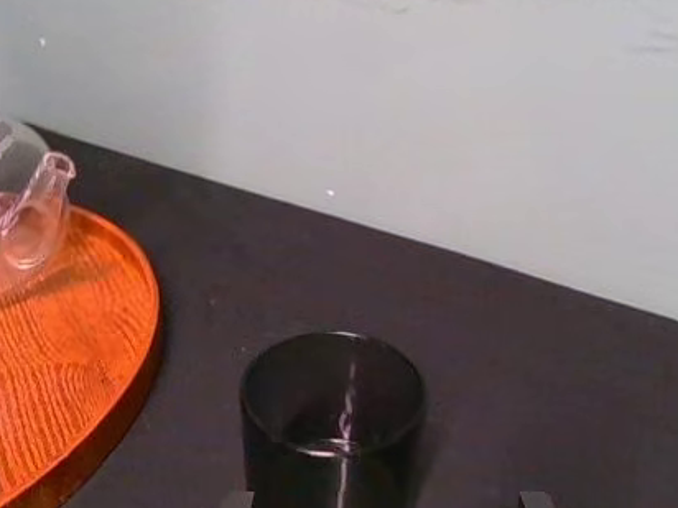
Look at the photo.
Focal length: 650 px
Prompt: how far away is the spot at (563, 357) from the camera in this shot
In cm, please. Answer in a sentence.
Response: The camera sees the spot at (563, 357) at a depth of 33.8cm.

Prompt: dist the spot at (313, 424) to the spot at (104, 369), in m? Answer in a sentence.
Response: The estimated distance from the spot at (104, 369) to the spot at (313, 424) is 0.113m.

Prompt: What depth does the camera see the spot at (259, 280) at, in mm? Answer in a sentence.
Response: The depth of the spot at (259, 280) is 397mm.

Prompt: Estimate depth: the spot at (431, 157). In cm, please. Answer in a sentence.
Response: Seen from the camera, the spot at (431, 157) lies at a depth of 42.8cm.

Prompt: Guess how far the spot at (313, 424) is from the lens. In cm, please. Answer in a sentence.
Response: The estimated depth of the spot at (313, 424) from the camera is 26.9cm.

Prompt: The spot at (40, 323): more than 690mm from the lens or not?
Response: No

